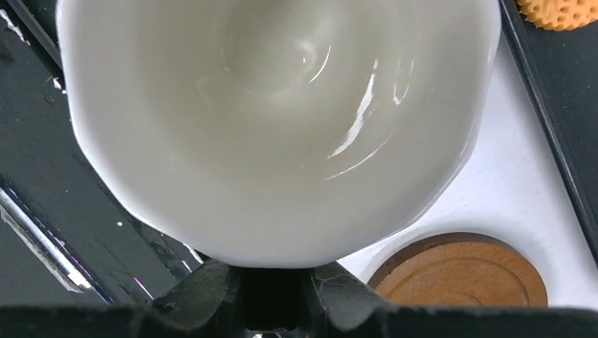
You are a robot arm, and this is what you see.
**Question:** Find the real distance, not the image one, between pixel x=68, y=1 and pixel x=502, y=53. In inches, please. Digits only.
**Answer:** 7.6

**Question:** Give me the depth of pixel x=464, y=44. In inches, please. Digits only.
**Answer:** 3.2

**Question:** Is the camera closer to pixel x=89, y=268 than to pixel x=68, y=1? (Y/N)
**Answer:** N

**Question:** Tell me the distance from the viewpoint to pixel x=183, y=259. In inches, please. Digits only.
**Answer:** 8.9

**Question:** Can you estimate how far pixel x=464, y=44 is from pixel x=183, y=259? In inches, please. Digits only.
**Answer:** 7.4

**Question:** From the camera's point of view, is pixel x=502, y=53 or pixel x=331, y=182 farther away?
**Answer:** pixel x=502, y=53

